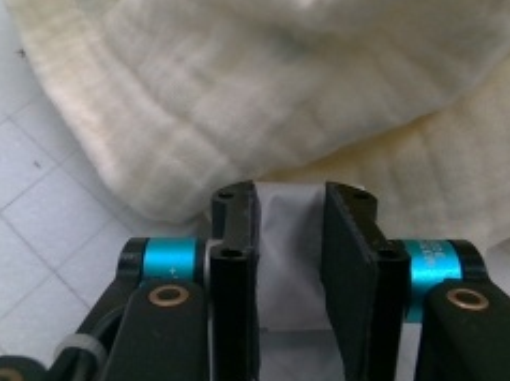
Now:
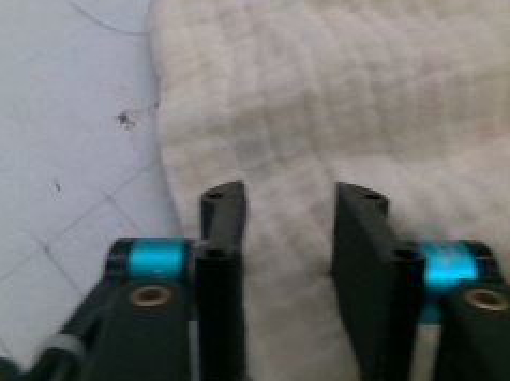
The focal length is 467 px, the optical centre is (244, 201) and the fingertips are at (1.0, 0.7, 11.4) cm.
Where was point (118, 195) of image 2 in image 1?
[18, 115]
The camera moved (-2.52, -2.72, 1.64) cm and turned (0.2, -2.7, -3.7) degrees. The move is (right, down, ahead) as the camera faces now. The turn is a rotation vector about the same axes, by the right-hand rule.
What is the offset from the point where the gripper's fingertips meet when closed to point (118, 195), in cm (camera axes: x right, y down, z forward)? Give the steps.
In image 1: (18, 115)
Lens distortion: small
Corrected for the turn = (18, 115) rotated by (-0.2, 2.7, 3.7) degrees = (50, 105)
Shift in y = 105 - 195 = -90 px
Pixels from centre = 105 - 201 = -96 px
Depth = (focal length × move down - pixels from centre × move ahead) / shift = (467 × (-2.72) - (-96) × 1.64) / (-90) = (-1270.24 - (-157.44)) / (-90) = -1112.8 / (-90) = 12.4 cm
Right of the camera = (x - centre x) × depth / focal length = (118 - 244) × 12.4 / 467 = -3.3 cm
Down from the camera = (y - centre y) × depth / focal length = (195 - 201) × 12.4 / 467 = -0.2 cm
Offset = (right, down, depth) - fingertips = (-3.3, -0.2, 12.4) - (1.0, 0.7, 11.4) = (-4.3, -0.9, 1.0) cm
Would closing now pinch that exact spot? maybe
